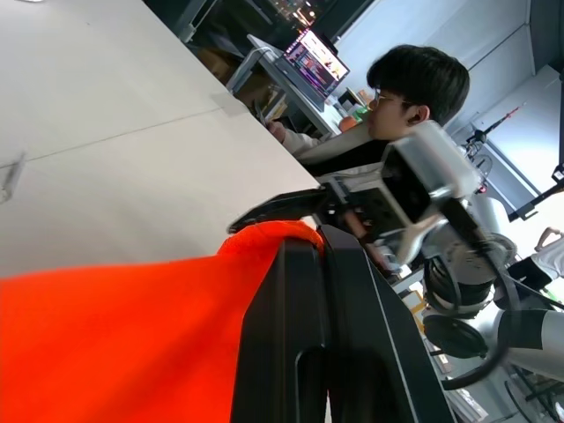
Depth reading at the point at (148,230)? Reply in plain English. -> I'd say 31.9 cm.
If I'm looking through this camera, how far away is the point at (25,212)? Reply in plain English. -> Maybe 24.7 cm.
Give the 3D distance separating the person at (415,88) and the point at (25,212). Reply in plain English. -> Roughly 81.5 cm.
